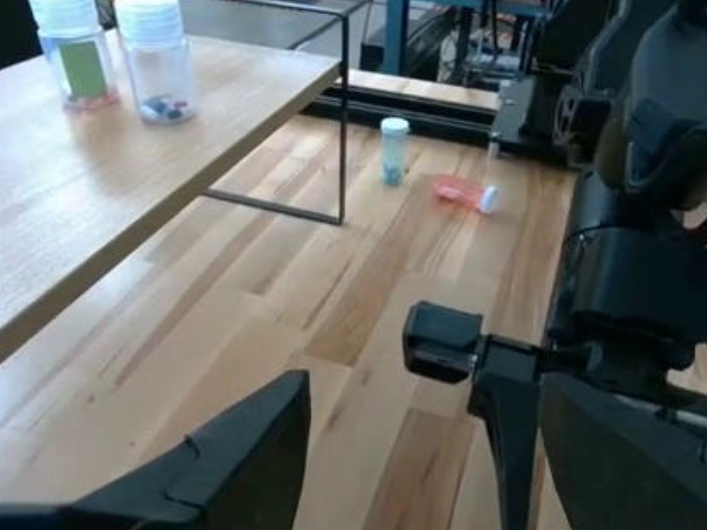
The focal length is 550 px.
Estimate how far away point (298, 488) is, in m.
0.10
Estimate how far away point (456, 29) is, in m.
2.64
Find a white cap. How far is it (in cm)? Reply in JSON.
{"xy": [162, 26], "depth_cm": 28.6}
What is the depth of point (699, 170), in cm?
22.5
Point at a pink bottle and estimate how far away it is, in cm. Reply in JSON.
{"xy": [456, 189], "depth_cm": 54.3}
